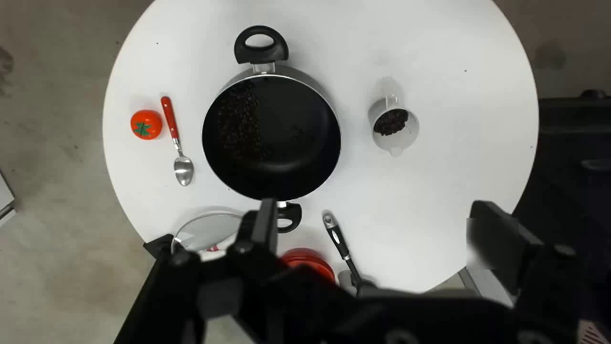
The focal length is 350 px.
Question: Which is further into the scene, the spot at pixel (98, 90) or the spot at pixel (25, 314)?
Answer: spot at pixel (25, 314)

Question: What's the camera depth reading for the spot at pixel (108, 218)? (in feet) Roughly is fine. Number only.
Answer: 6

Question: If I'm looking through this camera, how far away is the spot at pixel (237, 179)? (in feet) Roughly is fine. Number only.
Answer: 2

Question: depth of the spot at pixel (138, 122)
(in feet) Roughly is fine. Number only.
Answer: 2

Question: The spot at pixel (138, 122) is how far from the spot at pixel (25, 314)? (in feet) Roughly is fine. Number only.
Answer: 8

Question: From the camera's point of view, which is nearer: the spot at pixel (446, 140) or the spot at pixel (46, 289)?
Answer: spot at pixel (446, 140)

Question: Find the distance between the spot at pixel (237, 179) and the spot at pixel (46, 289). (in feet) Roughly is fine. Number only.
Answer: 7

